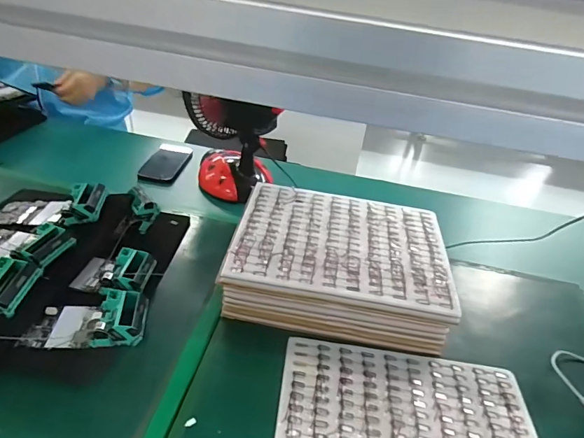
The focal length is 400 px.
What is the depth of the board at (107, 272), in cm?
60.7
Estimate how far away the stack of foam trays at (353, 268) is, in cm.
64.9
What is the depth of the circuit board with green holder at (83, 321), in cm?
54.1
